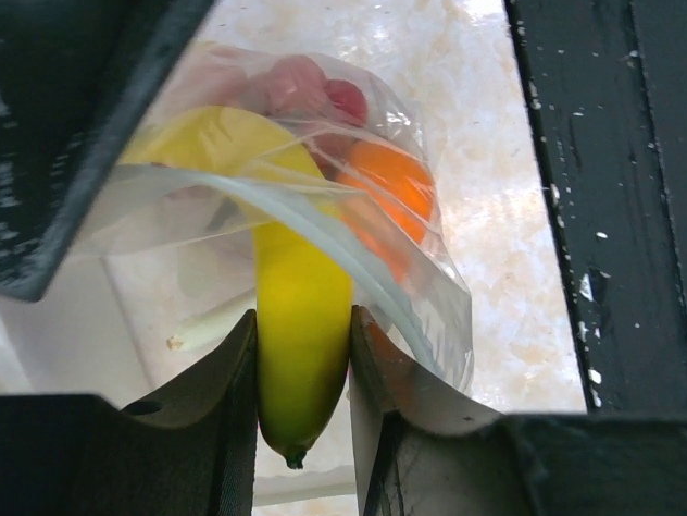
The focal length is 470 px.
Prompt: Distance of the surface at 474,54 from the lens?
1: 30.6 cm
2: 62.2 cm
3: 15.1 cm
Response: 1

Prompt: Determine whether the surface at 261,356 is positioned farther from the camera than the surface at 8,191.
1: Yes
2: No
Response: 1

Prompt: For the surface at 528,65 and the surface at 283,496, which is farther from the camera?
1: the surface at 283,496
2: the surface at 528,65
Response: 1

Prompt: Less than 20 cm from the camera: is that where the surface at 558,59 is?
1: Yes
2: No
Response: 2

